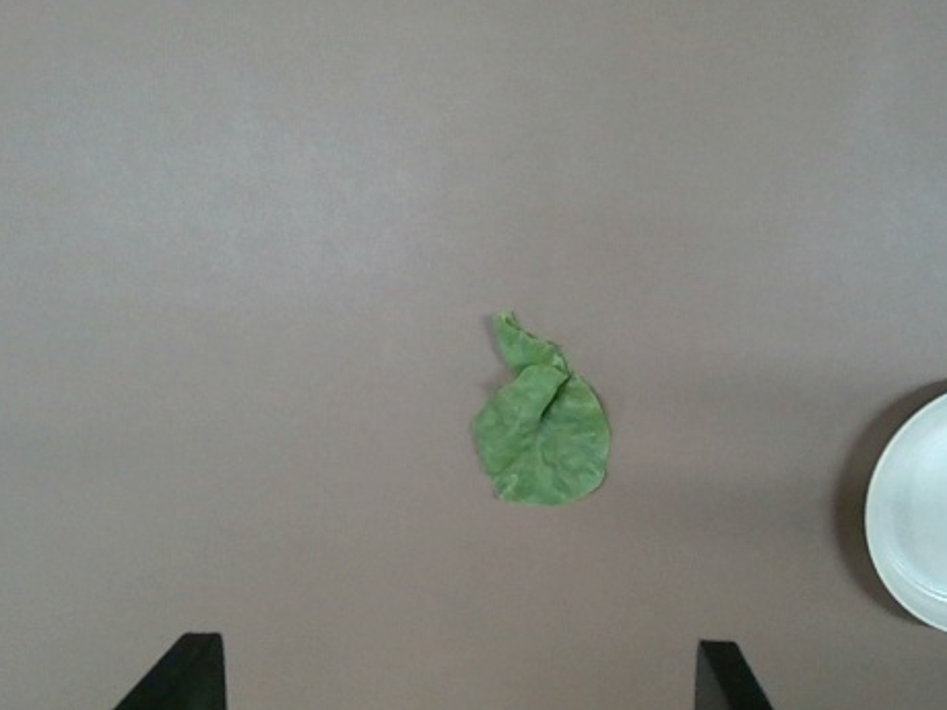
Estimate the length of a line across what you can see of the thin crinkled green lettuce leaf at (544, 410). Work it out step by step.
Physical size ≈ 12.1 cm
Endpoints: (530, 502), (555, 347)
Size in pixels = sqrt((555 - 530)^2 + (502 - 347)^2) = 157 px
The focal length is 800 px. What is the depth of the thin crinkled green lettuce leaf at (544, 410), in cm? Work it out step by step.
Depth = focal length * physical size / size in pixels = 800 * 12.1 / 157 = 61.7 cm
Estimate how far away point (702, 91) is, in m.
0.578
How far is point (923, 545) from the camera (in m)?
0.604
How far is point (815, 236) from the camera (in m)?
0.589
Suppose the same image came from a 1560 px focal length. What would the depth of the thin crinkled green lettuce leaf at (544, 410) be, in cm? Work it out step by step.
Depth = focal length * physical size / size in pixels = 1560 * 12.1 / 157 = 120.2 cm
